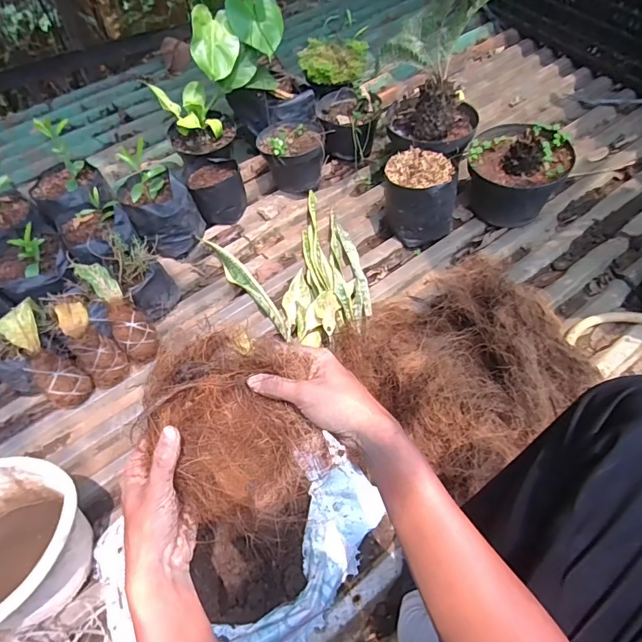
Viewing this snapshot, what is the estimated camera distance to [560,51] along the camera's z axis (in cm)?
147.3

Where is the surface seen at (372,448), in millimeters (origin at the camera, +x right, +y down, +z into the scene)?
(47, 117, 399)

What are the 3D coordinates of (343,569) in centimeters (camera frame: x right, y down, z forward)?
(3.3, 36.0, 63.2)

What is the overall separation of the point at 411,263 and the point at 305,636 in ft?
2.401

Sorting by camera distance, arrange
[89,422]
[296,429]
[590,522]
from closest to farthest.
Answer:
[590,522]
[296,429]
[89,422]

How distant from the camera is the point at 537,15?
1510mm

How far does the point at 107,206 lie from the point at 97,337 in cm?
32.1

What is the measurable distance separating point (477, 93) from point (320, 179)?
639mm

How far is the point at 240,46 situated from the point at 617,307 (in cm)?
101.0

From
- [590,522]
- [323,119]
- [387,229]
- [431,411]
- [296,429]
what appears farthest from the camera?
[323,119]

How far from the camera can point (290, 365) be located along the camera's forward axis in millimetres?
432

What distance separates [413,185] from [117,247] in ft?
2.113

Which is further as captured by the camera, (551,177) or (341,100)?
(341,100)

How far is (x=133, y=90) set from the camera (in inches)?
58.93

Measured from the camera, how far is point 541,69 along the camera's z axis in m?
1.422

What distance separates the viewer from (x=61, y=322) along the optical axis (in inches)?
31.51

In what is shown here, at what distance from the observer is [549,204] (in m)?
1.077

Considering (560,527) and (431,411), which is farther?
(431,411)

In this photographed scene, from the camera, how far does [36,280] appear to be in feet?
2.914

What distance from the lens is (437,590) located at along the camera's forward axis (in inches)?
14.32

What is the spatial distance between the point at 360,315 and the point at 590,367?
417mm

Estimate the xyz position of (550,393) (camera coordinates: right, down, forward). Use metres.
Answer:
(0.346, 0.109, 0.659)

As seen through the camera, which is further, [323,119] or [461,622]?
[323,119]
